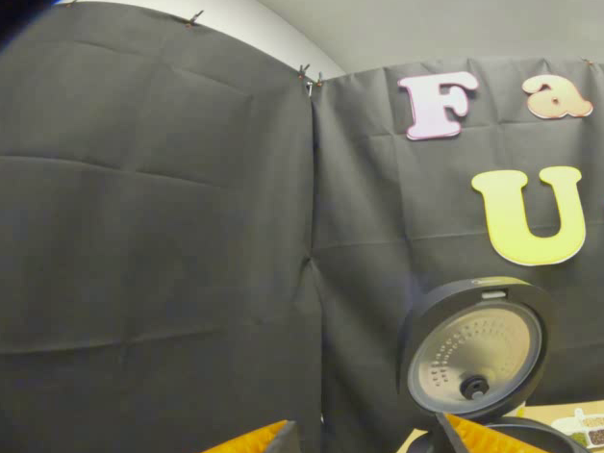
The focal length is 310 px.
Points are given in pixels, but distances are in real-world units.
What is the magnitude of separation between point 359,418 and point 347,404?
0.243 ft

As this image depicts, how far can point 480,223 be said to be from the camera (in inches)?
30.95

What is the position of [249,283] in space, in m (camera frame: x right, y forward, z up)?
(-0.145, 0.809, -0.168)

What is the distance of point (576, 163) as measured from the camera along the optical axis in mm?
661

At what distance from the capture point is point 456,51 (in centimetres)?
250.2

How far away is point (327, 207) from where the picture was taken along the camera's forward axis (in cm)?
104.3

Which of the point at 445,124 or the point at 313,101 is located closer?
the point at 445,124

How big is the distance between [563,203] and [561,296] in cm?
31.6

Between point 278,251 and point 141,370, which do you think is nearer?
point 141,370

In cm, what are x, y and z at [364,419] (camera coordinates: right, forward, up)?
(17.7, 82.7, -73.4)

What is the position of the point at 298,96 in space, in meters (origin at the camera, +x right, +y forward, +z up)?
(-0.041, 1.211, 0.629)

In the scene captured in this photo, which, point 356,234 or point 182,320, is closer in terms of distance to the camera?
point 182,320

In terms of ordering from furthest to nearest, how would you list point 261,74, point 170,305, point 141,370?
point 261,74 → point 170,305 → point 141,370

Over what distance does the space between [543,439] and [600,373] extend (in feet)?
1.92

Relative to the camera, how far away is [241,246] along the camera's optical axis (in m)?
0.83

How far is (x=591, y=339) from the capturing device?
0.52 meters

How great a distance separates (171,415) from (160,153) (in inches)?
27.27

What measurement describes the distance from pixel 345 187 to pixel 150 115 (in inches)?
26.69

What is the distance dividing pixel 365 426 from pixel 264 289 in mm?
640

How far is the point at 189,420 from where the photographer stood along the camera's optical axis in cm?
54.1

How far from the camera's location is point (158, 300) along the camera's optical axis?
61.4cm

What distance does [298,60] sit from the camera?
2863 mm

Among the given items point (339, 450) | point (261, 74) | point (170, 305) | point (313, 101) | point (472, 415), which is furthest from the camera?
point (313, 101)
